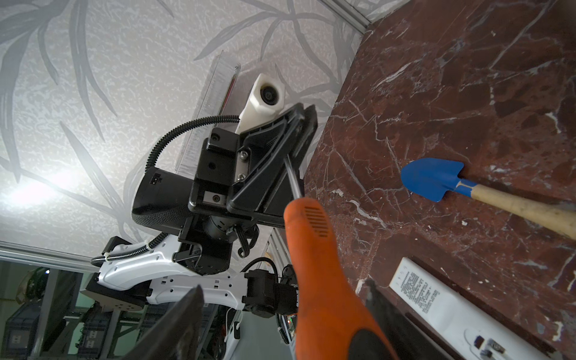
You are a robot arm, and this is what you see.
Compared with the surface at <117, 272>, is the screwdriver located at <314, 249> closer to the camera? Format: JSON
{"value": true}

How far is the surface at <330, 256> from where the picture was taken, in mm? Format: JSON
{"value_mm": 77}

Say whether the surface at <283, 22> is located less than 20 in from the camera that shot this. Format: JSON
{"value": false}

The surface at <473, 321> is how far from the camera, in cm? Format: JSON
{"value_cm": 21.3}

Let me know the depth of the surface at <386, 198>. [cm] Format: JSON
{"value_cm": 38.2}

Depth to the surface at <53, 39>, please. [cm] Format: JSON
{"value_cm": 51.3}

